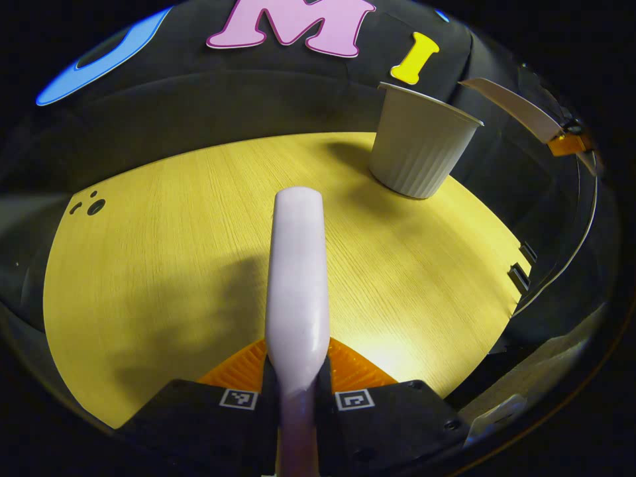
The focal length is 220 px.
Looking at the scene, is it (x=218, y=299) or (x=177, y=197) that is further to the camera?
(x=177, y=197)

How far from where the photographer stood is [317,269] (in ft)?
0.416

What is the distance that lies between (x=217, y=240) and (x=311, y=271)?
0.227 m

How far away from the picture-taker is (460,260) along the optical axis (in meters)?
0.352

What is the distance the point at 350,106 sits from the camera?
0.532 metres

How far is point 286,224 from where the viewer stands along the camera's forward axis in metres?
0.143

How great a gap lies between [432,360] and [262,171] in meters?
0.503

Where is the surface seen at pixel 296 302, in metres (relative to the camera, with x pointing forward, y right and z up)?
(0.112, -0.011, -0.040)

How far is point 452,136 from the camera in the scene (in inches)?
11.79

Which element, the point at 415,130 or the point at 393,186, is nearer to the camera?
the point at 415,130

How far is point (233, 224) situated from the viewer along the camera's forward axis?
1.056 ft

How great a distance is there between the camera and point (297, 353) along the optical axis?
9.6 centimetres

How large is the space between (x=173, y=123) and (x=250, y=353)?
0.520 m

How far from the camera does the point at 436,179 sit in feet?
1.331

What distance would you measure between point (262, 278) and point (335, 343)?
0.170 metres

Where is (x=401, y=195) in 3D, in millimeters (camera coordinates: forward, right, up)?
(455, 194, 113)

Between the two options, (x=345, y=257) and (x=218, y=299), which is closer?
(x=218, y=299)

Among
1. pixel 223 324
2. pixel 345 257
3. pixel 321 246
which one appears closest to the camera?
pixel 321 246

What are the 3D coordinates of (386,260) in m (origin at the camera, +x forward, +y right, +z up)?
(0.322, 0.109, -0.039)

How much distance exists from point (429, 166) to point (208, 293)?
1.571ft

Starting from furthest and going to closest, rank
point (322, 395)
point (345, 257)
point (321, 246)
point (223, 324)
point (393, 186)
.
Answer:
point (393, 186), point (345, 257), point (223, 324), point (321, 246), point (322, 395)

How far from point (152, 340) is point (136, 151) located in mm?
477

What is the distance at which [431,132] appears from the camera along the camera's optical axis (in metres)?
0.319
